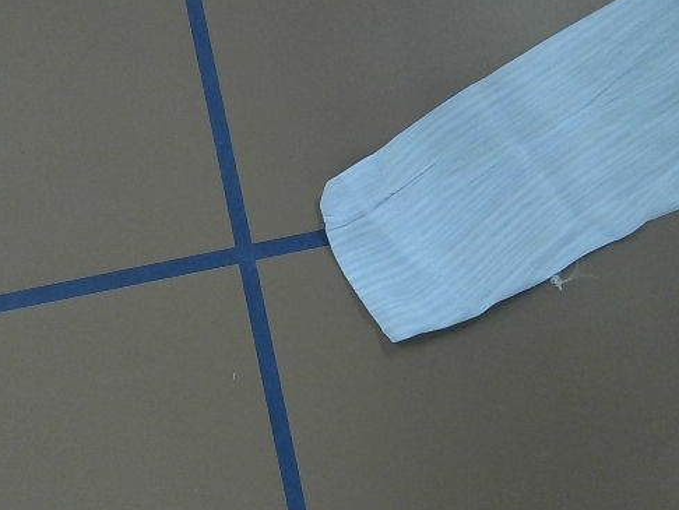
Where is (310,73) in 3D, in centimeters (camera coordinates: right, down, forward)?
(-1.8, -11.1, 39.8)

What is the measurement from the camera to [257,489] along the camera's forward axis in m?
0.360

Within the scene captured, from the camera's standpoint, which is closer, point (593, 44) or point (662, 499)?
point (662, 499)

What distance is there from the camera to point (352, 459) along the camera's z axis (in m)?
0.367

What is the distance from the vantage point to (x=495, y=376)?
1.255 ft

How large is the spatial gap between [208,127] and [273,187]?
2.10 inches

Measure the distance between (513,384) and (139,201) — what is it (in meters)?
0.243

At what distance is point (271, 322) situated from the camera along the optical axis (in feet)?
1.227

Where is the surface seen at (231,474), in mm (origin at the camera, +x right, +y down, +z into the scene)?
(-60, 123, 360)

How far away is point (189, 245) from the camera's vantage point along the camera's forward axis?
375mm

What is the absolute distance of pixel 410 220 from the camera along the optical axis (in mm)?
389

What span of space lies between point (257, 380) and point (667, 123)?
0.296 metres

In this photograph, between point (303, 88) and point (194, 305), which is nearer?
point (194, 305)

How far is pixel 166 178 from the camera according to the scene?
1.245 feet

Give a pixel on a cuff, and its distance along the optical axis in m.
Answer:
[509, 218], 0.396 m

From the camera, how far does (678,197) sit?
40.9cm

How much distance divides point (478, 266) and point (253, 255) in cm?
13.3
